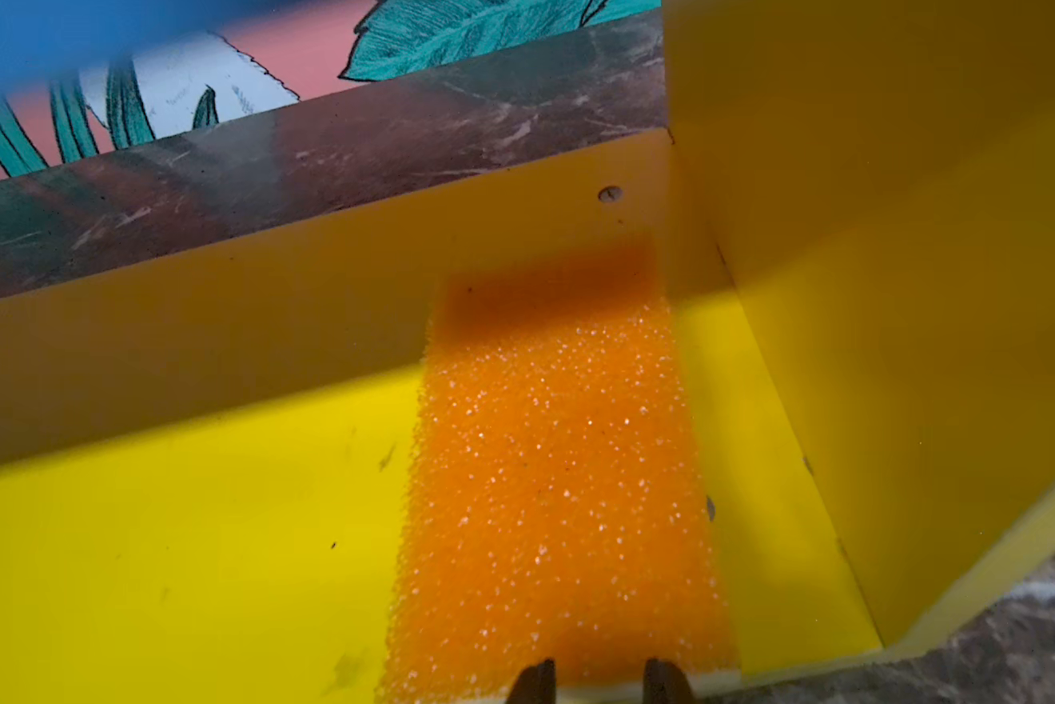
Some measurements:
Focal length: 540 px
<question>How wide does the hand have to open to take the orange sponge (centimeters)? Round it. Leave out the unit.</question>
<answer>8</answer>
